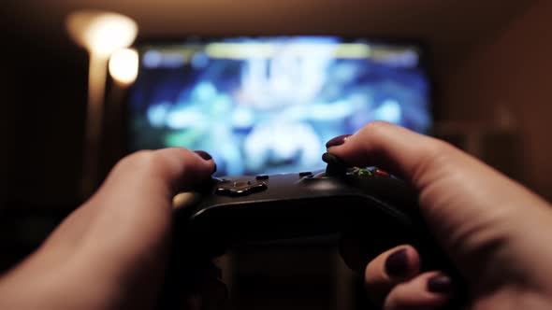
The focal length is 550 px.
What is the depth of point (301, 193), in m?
0.260
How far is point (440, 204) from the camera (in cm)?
25.3
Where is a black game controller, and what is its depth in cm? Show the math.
Location: (307, 211)
Endpoints: (178, 209), (419, 215)
Apparent size = √((419 - 178)² + (215 - 209)²) = 241 px
True size ≈ 11.5 cm
Depth = focal length × true size / apparent size = 550 × 11.5 / 241 = 26.2 cm
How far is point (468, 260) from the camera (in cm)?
25.0
